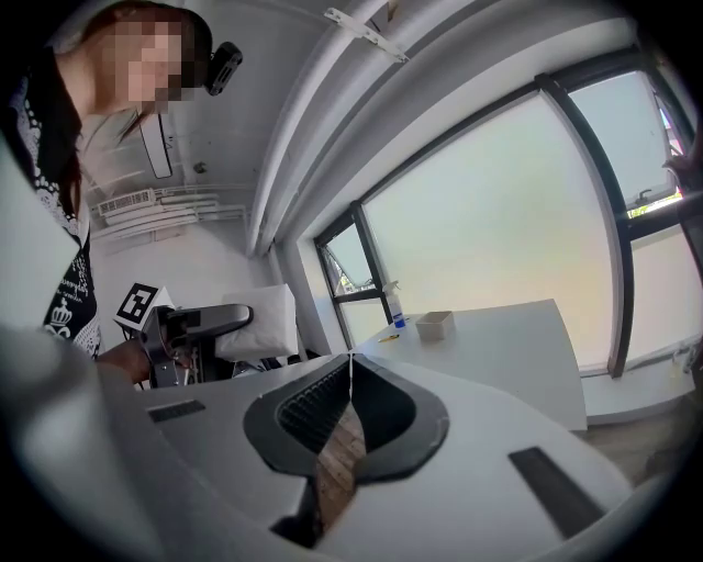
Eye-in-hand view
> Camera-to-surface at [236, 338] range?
16 cm
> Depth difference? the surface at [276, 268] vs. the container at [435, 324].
194 cm
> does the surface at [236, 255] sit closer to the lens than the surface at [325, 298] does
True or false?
false
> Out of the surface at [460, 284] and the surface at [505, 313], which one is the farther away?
the surface at [460, 284]
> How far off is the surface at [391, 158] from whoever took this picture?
97 cm
